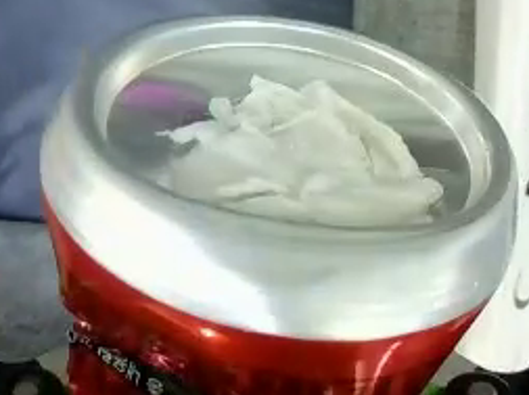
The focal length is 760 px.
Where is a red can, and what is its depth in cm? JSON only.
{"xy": [251, 358], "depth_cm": 8.4}
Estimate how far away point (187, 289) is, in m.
0.083
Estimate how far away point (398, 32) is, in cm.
27.4
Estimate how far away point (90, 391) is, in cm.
9.9
